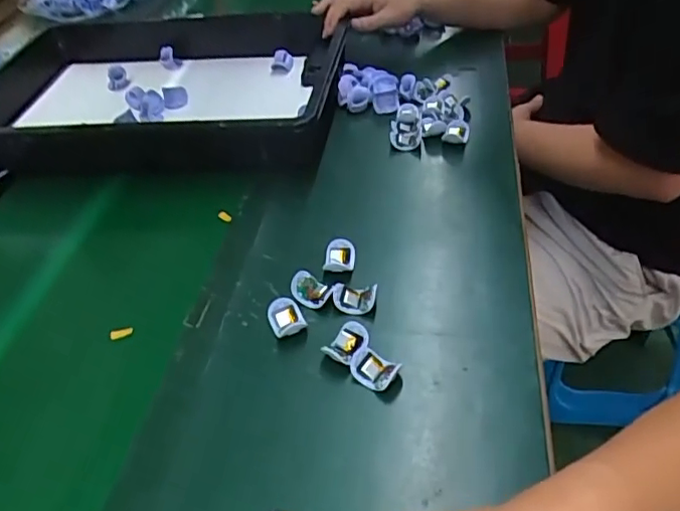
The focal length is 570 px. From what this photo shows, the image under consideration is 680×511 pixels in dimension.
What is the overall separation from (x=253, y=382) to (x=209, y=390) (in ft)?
0.128

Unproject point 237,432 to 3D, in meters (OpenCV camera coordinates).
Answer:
(-0.086, 0.148, 0.480)

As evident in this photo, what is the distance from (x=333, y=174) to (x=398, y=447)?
0.364 meters

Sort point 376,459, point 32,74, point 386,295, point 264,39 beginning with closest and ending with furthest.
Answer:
point 376,459, point 386,295, point 264,39, point 32,74

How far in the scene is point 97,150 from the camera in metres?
0.758

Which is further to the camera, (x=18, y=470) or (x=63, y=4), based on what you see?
(x=63, y=4)

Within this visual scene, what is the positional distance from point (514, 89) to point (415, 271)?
5.403 ft

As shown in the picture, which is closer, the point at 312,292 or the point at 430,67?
the point at 312,292

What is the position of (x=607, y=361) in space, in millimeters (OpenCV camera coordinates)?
(512, 203, 1094)

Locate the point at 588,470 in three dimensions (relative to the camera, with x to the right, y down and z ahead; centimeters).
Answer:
(13.6, 11.7, 31.2)

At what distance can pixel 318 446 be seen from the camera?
465 mm

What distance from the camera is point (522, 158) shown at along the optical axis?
75.5cm

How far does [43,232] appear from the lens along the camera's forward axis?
88.2 cm

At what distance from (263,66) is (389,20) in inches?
8.67

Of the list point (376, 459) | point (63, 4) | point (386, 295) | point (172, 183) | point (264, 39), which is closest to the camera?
point (376, 459)

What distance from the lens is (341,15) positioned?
2.880ft

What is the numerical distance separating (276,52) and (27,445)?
2.241ft

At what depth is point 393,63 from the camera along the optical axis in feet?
3.528

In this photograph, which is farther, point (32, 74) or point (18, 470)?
point (32, 74)

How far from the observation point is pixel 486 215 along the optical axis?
67.0 cm

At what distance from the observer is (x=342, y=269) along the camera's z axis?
592 millimetres

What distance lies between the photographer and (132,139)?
2.405 feet

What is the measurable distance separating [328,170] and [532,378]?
1.177 feet
